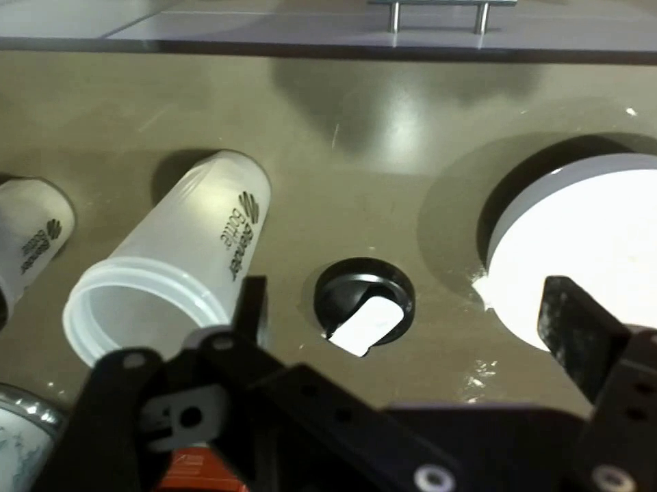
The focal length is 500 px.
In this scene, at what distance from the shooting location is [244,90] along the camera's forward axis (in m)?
0.378

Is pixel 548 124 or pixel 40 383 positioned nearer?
pixel 548 124

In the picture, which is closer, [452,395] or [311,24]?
[311,24]

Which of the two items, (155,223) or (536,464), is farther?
(155,223)

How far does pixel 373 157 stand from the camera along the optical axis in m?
0.396

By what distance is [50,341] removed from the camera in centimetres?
57.2

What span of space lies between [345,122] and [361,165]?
0.037m

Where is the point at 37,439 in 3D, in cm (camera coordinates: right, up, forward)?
(-37.3, -24.8, 63.2)

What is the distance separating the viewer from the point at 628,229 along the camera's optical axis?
0.339m

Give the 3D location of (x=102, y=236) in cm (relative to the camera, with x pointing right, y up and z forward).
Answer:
(-21.5, 1.0, 47.3)

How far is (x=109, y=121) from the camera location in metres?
0.406

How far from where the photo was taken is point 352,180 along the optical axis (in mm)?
410

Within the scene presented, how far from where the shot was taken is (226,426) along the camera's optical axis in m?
0.117

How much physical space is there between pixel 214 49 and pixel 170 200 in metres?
0.124

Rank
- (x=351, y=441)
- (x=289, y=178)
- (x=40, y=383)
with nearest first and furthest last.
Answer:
1. (x=351, y=441)
2. (x=289, y=178)
3. (x=40, y=383)

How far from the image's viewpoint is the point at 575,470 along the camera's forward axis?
7.3 centimetres

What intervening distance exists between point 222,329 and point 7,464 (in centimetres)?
64.1

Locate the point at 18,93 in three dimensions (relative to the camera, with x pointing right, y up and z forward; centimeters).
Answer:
(-25.2, 12.4, 40.1)

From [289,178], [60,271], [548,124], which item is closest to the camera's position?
[548,124]

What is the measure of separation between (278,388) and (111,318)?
0.240m

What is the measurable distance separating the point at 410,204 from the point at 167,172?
0.207 meters

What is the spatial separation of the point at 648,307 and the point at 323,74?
0.953 feet

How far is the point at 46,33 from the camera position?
0.406 m
